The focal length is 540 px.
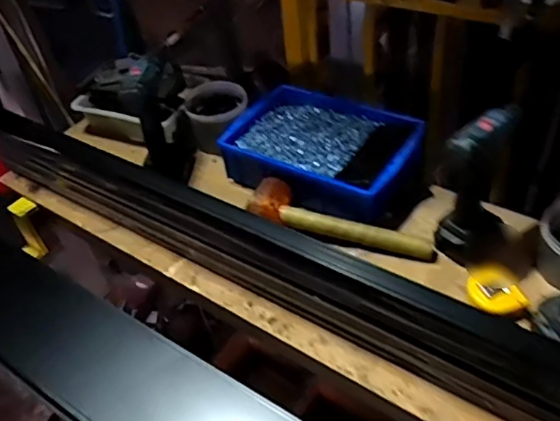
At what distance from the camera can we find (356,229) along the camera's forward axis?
79.2 centimetres

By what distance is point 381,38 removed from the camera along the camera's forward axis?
105.8cm

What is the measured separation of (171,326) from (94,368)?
0.717 metres

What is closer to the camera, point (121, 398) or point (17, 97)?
point (121, 398)

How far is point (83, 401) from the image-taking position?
65.7 cm

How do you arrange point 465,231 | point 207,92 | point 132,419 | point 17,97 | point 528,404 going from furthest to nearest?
point 17,97, point 207,92, point 465,231, point 132,419, point 528,404

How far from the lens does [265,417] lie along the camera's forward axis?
24.18 inches

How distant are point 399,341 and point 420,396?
0.073m

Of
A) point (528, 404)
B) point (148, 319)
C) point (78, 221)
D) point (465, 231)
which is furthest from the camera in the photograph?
point (148, 319)

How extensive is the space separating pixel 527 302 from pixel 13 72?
1.074 m

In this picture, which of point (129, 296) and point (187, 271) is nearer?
point (187, 271)

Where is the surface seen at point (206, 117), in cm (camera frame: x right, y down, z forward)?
(-13.5, -17.0, 99.2)

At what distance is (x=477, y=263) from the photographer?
0.750 m

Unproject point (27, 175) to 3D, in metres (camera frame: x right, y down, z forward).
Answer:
(-0.473, -0.065, 1.014)

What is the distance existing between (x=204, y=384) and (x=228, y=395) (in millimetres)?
35

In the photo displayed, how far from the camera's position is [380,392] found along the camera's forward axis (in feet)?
2.150

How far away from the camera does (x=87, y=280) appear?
1.775m

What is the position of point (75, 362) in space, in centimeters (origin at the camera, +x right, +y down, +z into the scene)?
(-26.3, 19.5, 69.7)

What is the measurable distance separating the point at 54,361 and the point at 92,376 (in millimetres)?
61

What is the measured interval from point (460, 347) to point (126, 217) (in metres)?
0.551

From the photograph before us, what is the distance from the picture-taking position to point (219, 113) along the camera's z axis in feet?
3.291

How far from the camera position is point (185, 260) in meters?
0.825

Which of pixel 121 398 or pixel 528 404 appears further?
pixel 121 398
